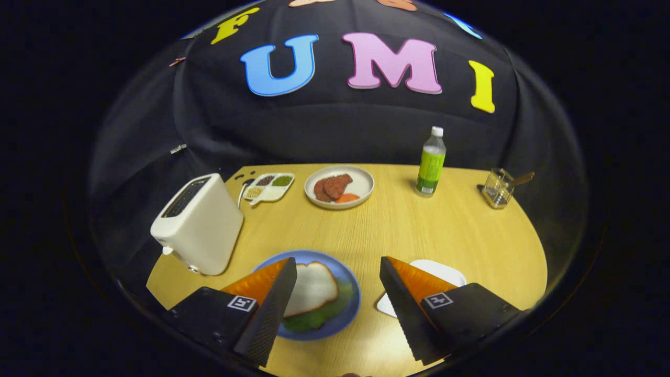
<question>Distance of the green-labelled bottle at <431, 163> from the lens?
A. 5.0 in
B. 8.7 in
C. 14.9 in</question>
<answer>C</answer>
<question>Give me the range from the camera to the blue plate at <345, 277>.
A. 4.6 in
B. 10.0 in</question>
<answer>B</answer>
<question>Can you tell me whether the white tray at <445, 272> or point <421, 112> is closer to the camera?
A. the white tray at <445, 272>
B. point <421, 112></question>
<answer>A</answer>
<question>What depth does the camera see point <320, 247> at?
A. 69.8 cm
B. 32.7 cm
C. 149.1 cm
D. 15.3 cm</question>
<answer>B</answer>
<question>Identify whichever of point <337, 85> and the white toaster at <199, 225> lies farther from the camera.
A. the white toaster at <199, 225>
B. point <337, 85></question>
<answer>B</answer>
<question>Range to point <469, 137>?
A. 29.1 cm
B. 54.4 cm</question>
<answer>B</answer>
